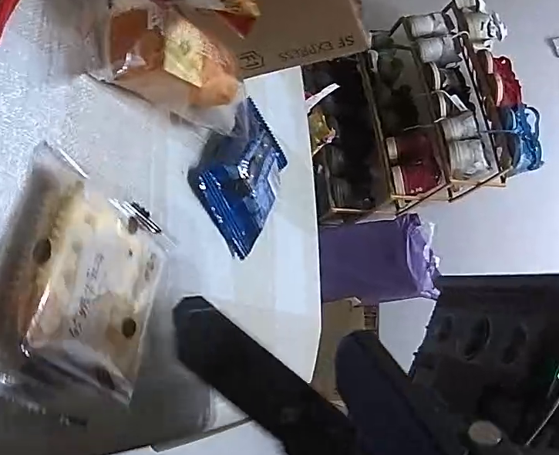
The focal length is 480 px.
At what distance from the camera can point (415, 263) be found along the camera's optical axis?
6.208 feet

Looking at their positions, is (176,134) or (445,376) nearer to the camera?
(445,376)

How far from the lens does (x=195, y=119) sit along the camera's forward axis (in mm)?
277

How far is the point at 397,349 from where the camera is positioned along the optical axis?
7.234 ft

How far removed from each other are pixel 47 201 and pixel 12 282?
0.112 feet

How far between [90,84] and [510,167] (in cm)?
202.5

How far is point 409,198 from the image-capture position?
81.16 inches

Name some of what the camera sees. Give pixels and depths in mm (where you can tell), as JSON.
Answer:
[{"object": "shoe rack", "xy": [430, 119]}, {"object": "purple bag", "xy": [375, 258], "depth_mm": 1946}]

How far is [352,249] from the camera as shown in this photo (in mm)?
1996

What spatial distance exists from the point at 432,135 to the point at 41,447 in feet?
6.90

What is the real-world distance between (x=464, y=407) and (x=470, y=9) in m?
2.42

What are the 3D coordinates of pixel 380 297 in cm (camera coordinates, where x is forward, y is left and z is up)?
(193.4, -42.8, -28.2)

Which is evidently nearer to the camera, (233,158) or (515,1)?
(233,158)

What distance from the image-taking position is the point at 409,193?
205.8 cm

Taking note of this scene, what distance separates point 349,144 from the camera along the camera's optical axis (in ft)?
7.29

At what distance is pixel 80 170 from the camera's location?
0.612 feet

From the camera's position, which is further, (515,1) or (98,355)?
(515,1)

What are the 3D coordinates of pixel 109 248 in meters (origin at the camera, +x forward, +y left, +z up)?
(0.159, 0.060, -0.008)
